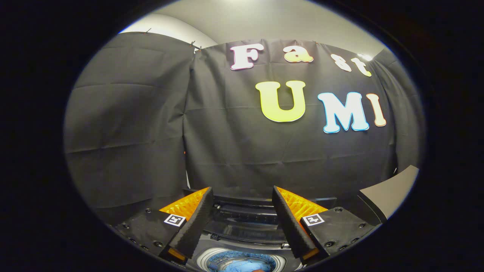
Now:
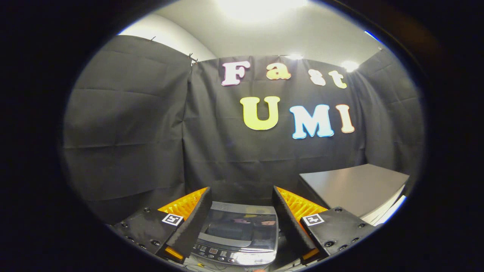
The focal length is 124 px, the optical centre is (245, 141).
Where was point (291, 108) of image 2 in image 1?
[319, 96]
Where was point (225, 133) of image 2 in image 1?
[238, 128]
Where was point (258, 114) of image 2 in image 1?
[280, 102]
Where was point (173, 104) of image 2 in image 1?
[171, 94]
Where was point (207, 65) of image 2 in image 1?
[212, 50]
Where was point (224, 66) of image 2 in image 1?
[232, 49]
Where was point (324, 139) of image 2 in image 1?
[359, 133]
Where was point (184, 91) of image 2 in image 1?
[186, 80]
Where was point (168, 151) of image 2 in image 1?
[166, 152]
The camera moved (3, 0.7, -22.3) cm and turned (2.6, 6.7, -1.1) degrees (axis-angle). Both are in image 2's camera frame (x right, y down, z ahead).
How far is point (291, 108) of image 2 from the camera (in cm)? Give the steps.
Same point in image 1: (319, 96)
Lens distortion: too large to triangulate
Depth: about 93.8 cm
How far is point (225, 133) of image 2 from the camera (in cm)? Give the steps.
Same point in image 1: (238, 128)
Lens distortion: small
Without the rotation = (238, 128) rotated by (-2.6, -6.7, 1.1) degrees = (224, 133)
Parallax in x = 224 - 225 = -1 px, too small to triangulate
Depth: about 95.9 cm
